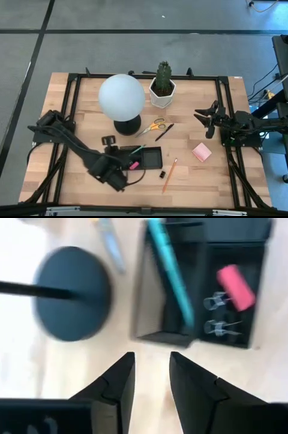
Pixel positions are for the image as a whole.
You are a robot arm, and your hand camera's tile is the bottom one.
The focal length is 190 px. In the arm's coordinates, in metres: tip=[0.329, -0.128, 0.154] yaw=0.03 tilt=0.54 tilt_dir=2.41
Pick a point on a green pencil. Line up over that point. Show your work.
Green pencil: pixel (171, 272)
Going straight down, the gripper lands at: (186, 343)
Error right in the image ~ -0.003 m
Error up in the image ~ 0.075 m
Image right, in the arm's axes = (cos(yaw), sin(yaw)) = (cos(0.03), sin(0.03)) = (1.000, 0.030)
Image up, in the arm's axes = (-sin(yaw), cos(yaw)) = (-0.030, 1.000)
Move = error right * image right + error up * image up = -0.003 * (1.000, 0.030) + 0.075 * (-0.030, 1.000) = (-0.005, 0.075) m
Goal = tip + move = (0.329, -0.128) + (-0.005, 0.075) = (0.324, -0.053) m
Distance to move = sqrt((-0.005)**2 + 0.075**2) = 0.075 m
Lined up already (within 0.02 m)? 0.075 >= 0.02, so no
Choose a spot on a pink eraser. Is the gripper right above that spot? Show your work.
Pink eraser: pixel (235, 286)
Going straight down, the gripper lands at: (186, 343)
Error right in the image ~ 0.058 m
Error up in the image ~ 0.065 m
Image right, in the arm's axes = (cos(yaw), sin(yaw)) = (cos(0.03), sin(0.03)) = (1.000, 0.030)
Image up, in the arm's axes = (-sin(yaw), cos(yaw)) = (-0.030, 1.000)
Move = error right * image right + error up * image up = 0.058 * (1.000, 0.030) + 0.065 * (-0.030, 1.000) = (0.056, 0.067) m
Goal = tip + move = (0.329, -0.128) + (0.056, 0.067) = (0.385, -0.061) m
Distance to move = sqrt(0.056**2 + 0.067**2) = 0.087 m
Lined up (within 0.02 m)? 0.087 >= 0.02, so no
